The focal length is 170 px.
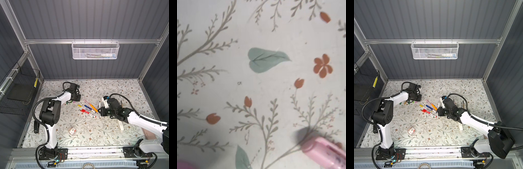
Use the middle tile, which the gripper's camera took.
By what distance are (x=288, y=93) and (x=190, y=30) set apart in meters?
0.084

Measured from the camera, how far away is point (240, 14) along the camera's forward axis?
131 mm

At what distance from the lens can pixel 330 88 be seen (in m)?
0.142

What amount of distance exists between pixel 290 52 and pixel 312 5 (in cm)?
4.0

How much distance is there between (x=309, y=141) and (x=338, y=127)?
2.9 cm

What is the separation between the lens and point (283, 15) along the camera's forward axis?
139mm

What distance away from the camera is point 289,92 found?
134 millimetres

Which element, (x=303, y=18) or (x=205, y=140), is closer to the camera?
(x=205, y=140)

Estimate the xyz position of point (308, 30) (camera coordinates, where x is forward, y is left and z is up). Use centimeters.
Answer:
(14.2, -3.6, 3.9)

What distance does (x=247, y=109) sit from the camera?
0.125 meters

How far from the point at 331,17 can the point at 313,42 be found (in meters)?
0.025

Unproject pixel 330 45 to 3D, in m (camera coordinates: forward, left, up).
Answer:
(0.145, -0.053, 0.029)

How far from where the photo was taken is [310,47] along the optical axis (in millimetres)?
141

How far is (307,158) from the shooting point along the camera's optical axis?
132 mm

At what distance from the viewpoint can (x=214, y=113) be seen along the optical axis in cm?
12.0

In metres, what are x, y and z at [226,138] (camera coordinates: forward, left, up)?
(0.120, 0.026, -0.037)

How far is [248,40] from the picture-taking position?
5.13 inches

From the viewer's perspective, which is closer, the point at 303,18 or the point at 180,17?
the point at 180,17

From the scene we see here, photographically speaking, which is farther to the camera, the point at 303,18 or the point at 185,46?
the point at 303,18

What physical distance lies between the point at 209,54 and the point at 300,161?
0.101 m
